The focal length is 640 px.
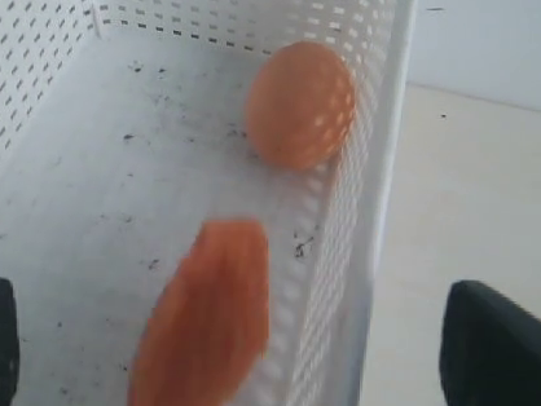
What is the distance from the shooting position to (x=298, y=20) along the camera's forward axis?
266mm

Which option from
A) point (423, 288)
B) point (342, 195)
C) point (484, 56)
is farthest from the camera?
point (484, 56)

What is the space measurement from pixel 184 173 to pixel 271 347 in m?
0.077

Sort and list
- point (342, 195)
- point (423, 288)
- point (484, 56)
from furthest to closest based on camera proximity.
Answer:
point (484, 56)
point (423, 288)
point (342, 195)

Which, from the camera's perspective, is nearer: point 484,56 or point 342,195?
point 342,195

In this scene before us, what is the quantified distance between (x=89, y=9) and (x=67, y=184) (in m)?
0.088

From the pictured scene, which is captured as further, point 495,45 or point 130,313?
point 495,45

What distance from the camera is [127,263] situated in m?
0.231

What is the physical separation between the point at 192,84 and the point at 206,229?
0.088m

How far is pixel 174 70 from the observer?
0.928ft

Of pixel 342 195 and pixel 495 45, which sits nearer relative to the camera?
pixel 342 195

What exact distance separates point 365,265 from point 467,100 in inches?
6.83

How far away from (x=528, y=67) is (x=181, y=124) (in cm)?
15.0

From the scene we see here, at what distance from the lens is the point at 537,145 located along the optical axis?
11.17 inches

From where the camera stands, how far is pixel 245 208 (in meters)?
0.248

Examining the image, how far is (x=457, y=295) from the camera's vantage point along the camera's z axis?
0.384 feet

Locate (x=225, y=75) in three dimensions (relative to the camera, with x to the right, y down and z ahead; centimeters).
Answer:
(-2.0, -5.7, 28.3)

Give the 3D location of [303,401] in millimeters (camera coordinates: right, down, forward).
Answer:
(8, 51, 173)

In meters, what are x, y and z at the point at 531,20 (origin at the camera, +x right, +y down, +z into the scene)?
(0.104, -0.074, 0.259)

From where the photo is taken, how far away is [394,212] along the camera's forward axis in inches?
10.19

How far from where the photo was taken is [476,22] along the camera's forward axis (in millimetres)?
265

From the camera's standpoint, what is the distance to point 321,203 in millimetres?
251

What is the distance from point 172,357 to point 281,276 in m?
0.053
